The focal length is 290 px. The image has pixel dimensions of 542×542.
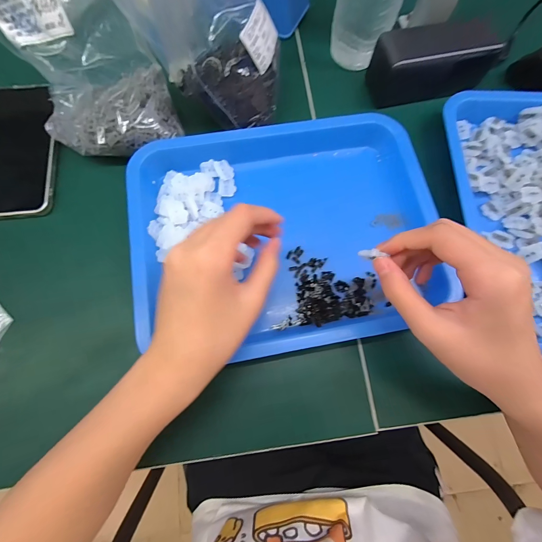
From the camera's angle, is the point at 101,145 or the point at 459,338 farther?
the point at 101,145

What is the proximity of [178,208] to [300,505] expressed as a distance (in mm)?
391

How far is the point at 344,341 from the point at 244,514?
0.286m

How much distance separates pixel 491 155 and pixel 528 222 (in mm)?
81

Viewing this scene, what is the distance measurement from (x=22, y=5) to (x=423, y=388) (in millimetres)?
420

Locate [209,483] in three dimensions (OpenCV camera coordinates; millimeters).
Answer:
(-94, 327, 431)

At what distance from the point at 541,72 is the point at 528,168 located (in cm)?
14.5

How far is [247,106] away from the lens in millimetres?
296

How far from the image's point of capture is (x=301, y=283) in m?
0.275

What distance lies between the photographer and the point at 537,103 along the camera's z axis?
0.316 meters

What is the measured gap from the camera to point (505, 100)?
1.048ft

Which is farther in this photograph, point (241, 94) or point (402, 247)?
point (241, 94)

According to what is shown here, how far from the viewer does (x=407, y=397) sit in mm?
249

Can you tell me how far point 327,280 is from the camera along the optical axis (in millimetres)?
276

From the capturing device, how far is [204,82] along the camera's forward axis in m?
0.270

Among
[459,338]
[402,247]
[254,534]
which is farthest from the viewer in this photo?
[254,534]

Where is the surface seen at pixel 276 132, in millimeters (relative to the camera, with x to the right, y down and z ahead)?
(6, -149, 316)

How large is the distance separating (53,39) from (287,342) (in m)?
0.298

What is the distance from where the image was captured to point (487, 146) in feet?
1.011

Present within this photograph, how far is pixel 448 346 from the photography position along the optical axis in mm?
176

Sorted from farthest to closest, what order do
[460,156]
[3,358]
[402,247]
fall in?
[460,156] > [3,358] > [402,247]

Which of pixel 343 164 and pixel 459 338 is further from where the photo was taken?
pixel 343 164

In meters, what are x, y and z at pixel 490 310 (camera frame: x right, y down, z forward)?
(0.122, 0.022, 0.157)
